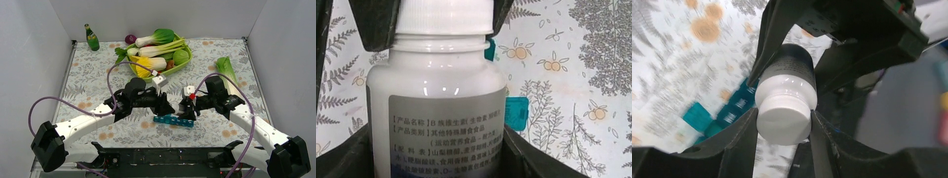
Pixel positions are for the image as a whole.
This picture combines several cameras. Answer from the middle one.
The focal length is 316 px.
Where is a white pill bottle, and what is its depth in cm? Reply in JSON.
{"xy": [439, 172], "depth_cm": 9.8}
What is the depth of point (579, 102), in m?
0.301
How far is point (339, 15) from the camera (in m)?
0.326
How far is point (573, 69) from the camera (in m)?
0.311
